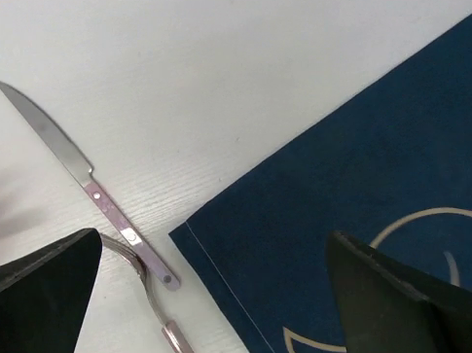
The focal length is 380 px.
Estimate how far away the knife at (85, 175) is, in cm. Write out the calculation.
Actual span ≈ 21.5 cm
Opposite edges: (13, 87), (178, 287)
Span in the image = sqrt((178 - 13)^2 + (287 - 87)^2) = 259 px
Distance from the camera = focal length * actual span / span in the image = 380 * 21.5 / 259 = 31.5 cm
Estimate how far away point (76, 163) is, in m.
0.312
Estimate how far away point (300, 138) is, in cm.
32.7
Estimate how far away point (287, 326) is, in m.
0.316
